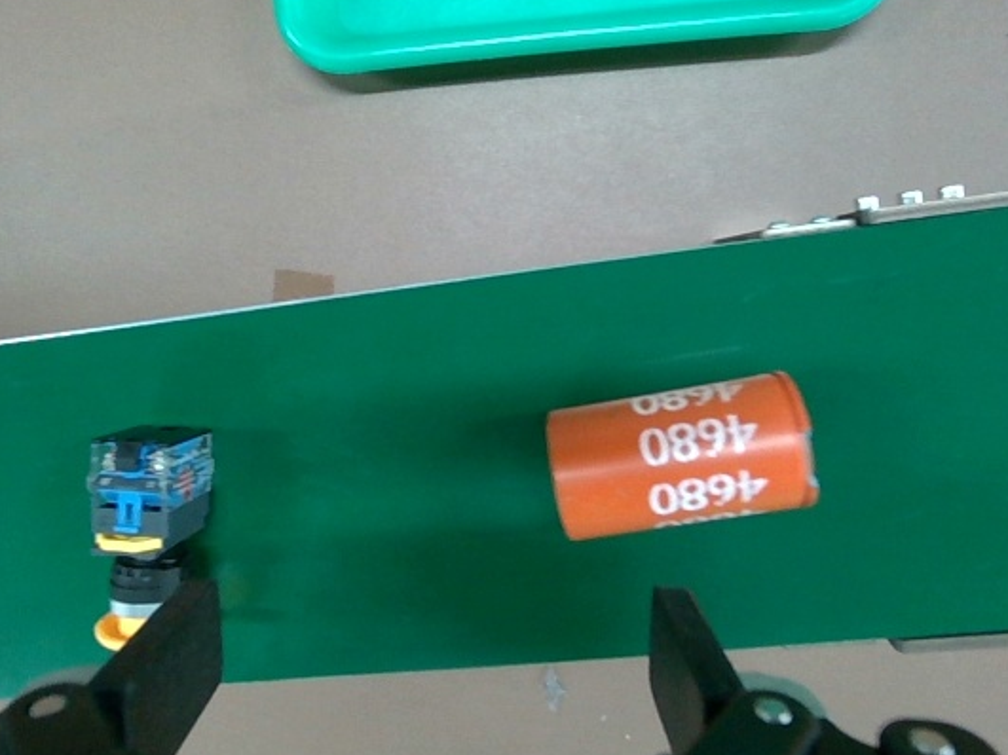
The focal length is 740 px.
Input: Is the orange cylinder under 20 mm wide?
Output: No
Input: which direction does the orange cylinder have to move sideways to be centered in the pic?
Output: Left
